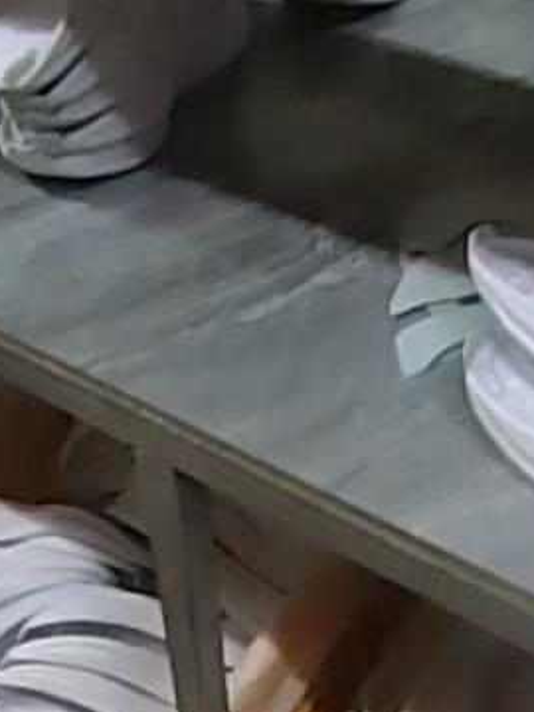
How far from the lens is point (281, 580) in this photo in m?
1.126

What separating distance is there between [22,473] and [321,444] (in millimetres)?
801

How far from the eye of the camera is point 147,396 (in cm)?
68.4

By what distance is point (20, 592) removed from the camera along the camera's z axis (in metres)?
1.189

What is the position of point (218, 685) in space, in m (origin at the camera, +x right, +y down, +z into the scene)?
(-0.035, 0.237, 0.848)

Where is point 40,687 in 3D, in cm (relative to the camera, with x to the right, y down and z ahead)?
(-21.8, 31.8, 113.2)

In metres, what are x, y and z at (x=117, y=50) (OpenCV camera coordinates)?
(-0.093, -0.189, 0.796)

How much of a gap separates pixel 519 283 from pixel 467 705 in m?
0.530

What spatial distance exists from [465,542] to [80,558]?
700 millimetres

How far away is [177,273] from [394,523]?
24.7 centimetres

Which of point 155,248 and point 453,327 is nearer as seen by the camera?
point 453,327

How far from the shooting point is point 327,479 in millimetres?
620

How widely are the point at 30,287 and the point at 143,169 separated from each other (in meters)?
0.146

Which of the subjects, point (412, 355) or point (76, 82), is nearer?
point (412, 355)

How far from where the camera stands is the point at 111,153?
0.821 metres

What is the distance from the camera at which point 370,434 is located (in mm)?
640

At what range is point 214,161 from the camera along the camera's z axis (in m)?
0.939

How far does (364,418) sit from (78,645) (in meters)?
0.599

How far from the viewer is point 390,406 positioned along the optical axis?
2.150 feet

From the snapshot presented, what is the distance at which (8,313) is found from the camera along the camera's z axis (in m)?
0.737
